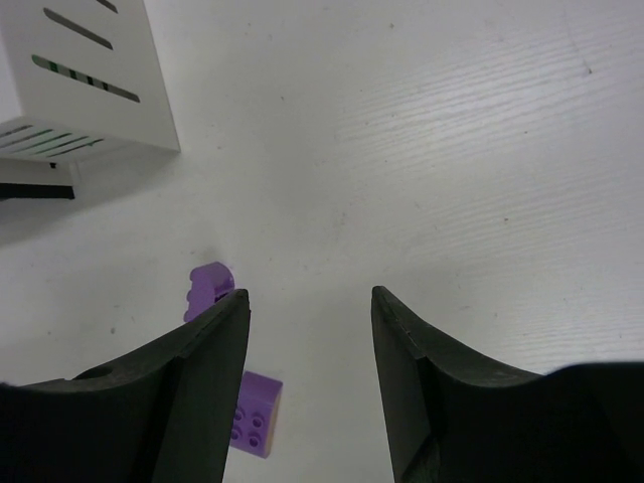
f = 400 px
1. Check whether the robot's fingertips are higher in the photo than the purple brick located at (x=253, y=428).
yes
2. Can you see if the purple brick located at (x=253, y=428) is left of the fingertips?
yes
